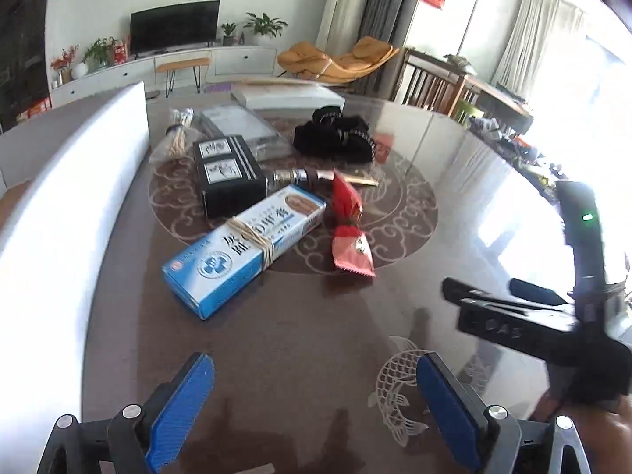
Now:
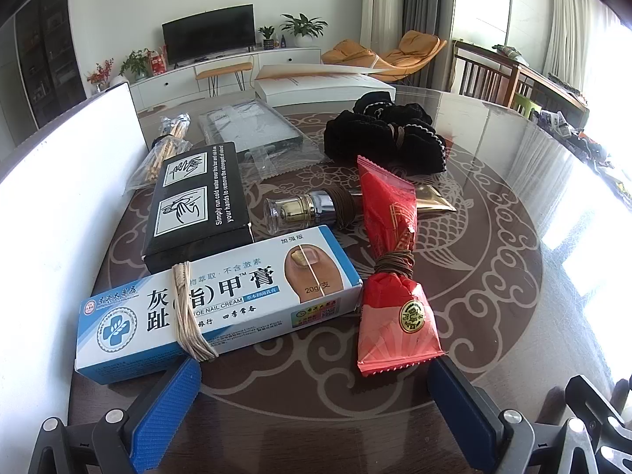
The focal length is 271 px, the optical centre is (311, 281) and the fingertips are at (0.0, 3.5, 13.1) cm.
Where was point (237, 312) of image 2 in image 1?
[283, 229]
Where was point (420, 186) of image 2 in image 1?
[356, 170]
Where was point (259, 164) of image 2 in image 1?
[253, 151]
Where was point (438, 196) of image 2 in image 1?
[368, 176]
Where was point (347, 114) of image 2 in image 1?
[310, 124]
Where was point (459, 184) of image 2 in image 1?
[383, 170]
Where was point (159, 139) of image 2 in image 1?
[174, 126]
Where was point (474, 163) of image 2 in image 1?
[397, 157]
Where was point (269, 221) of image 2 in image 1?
[271, 182]
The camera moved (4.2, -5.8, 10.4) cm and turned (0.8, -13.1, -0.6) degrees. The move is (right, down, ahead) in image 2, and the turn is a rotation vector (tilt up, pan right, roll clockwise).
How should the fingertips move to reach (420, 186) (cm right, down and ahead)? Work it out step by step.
In image 1: (356, 170)
Lens distortion: too large to triangulate
Estimated depth ≈ 18.2 cm
Right of the camera ≈ 8.1 cm
Down from the camera ≈ -7.1 cm
From the fingertips = (right, down, depth) - fingertips = (8.1, -7.1, 18.2) - (0.0, 3.5, 13.1) = (8.1, -10.6, 5.1) cm
Between the fingers? no
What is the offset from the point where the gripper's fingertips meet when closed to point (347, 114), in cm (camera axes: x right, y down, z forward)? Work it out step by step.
In image 1: (310, 124)
Lens distortion: too large to triangulate
Estimated depth ≈ 19.2 cm
Right of the camera ≈ 2.9 cm
Down from the camera ≈ -13.8 cm
From the fingertips = (right, down, depth) - fingertips = (2.9, -13.8, 19.2) - (0.0, 3.5, 13.1) = (2.9, -17.3, 6.1) cm
Between the fingers? no
